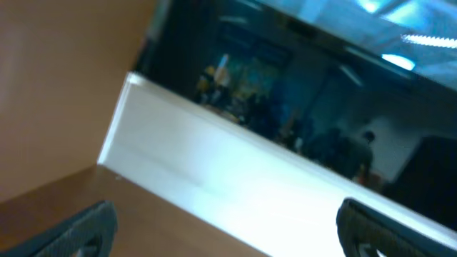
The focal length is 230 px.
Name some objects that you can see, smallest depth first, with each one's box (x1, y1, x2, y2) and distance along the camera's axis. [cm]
1. ceiling light: [382, 54, 416, 71]; 80.1 cm
2. ceiling light: [339, 65, 363, 87]; 83.7 cm
3. white panel: [99, 75, 457, 256]; 85.4 cm
4. ceiling light: [219, 16, 248, 24]; 88.8 cm

